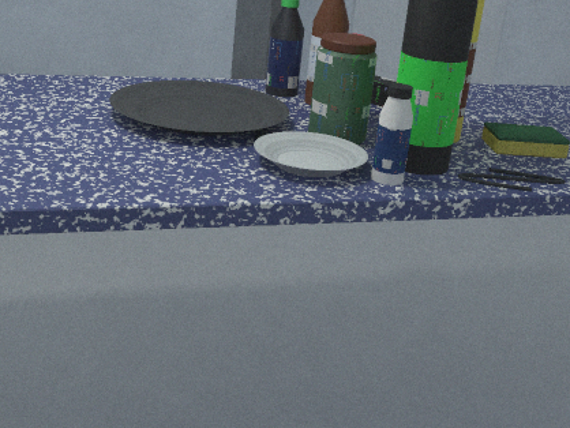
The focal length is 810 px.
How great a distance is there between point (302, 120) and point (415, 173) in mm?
247

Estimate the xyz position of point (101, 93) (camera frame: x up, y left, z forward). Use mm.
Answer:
(194, 294, 1292)

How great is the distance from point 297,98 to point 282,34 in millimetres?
113

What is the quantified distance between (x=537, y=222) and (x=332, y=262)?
81.4cm

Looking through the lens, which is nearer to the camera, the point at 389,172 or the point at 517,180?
the point at 389,172

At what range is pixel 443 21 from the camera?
100.6cm

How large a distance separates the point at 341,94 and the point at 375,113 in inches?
8.91

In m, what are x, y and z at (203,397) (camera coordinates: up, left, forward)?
(-0.363, 0.161, 1.649)

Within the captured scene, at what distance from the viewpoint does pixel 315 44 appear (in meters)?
1.311

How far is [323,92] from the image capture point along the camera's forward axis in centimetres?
113.5

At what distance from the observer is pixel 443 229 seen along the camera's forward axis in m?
2.533

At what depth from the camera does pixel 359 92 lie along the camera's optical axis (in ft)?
3.704

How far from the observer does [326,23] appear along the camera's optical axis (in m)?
1.289

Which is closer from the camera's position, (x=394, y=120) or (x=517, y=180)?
(x=394, y=120)

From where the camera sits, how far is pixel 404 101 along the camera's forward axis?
1.005 meters

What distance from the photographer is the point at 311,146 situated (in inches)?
44.28
